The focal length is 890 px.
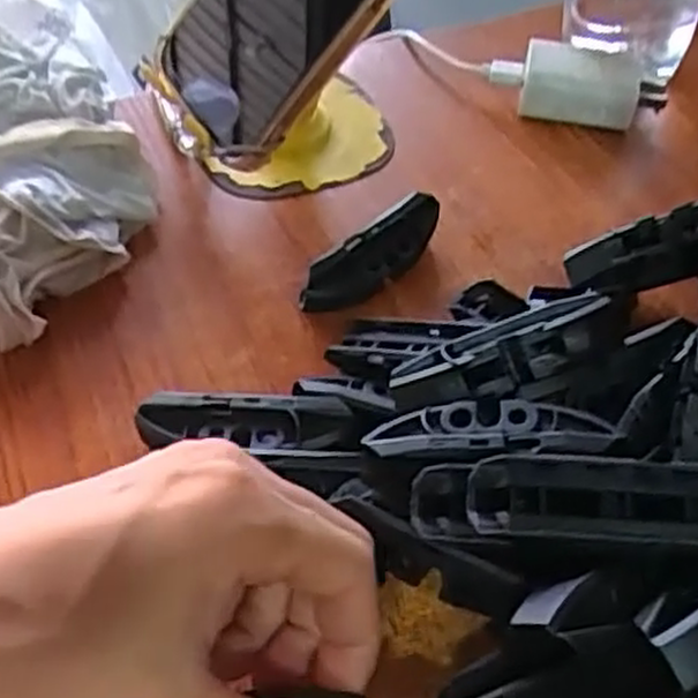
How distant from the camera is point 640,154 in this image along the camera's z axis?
1.428 feet

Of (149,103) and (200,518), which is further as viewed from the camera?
(149,103)

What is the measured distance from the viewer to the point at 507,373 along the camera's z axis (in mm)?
269

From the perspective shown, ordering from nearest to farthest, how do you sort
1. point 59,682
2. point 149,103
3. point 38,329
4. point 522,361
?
point 59,682 < point 522,361 < point 38,329 < point 149,103

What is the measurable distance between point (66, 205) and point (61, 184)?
10mm

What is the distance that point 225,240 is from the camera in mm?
376

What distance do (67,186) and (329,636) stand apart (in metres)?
0.212

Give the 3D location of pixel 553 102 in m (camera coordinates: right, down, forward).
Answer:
(0.097, -0.118, 0.427)

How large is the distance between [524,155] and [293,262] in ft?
0.429

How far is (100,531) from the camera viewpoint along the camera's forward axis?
0.186 m

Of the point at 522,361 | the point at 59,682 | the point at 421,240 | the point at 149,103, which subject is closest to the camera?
the point at 59,682

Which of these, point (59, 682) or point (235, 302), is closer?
point (59, 682)

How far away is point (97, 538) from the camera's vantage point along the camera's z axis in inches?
7.31

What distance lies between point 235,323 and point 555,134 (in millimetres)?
195

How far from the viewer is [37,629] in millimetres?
179

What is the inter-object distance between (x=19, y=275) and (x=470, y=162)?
0.206 meters

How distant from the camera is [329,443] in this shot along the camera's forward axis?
28.1cm

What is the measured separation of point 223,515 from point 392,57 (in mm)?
335

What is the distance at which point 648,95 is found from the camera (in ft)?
1.440

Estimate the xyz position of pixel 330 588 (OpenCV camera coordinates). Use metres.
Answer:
(-0.004, 0.056, 0.208)

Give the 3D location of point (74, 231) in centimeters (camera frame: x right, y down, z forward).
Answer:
(-10.5, -4.5, 34.0)

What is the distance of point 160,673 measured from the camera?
182 mm

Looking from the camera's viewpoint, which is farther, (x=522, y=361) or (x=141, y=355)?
(x=141, y=355)
